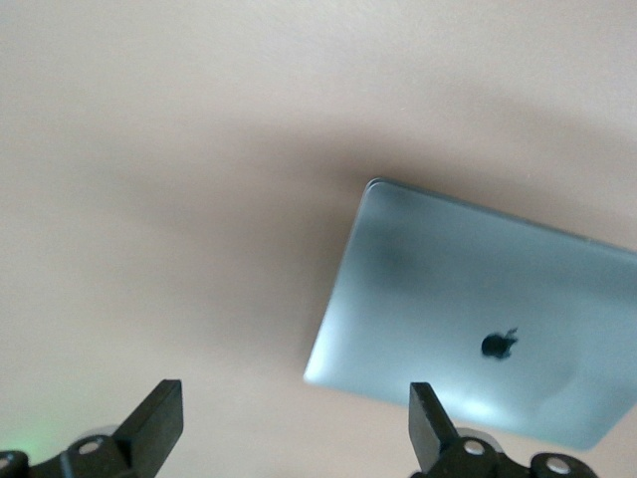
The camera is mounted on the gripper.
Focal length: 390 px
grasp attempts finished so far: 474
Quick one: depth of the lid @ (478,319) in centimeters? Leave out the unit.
32.8
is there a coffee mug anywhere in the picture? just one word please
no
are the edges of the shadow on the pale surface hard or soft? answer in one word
soft
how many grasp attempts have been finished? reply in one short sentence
474 grasp attempts have been finished so far.
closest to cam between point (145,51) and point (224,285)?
point (145,51)
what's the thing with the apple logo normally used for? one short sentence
it's a laptop, used for computer work like typing, browsing and running programs.
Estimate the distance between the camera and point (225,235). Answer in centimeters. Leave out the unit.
31.4
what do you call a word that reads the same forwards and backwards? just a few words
a palindrome
